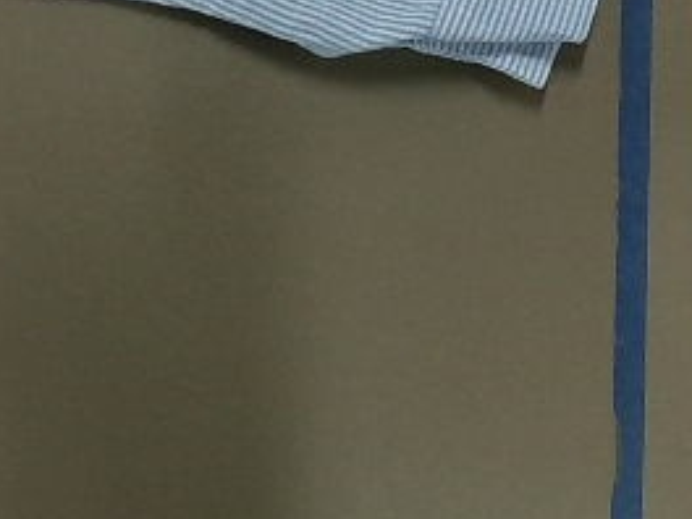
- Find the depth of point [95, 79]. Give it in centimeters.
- Maybe 38.2 cm.
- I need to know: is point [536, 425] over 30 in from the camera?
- No
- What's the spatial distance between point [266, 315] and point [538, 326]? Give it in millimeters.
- About 85 mm, straight-line.
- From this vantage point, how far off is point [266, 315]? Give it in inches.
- Maybe 14.9 in.
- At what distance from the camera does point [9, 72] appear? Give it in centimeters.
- It's roughly 38.3 cm from the lens.
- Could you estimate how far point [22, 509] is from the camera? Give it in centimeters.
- It's 38.2 cm away.
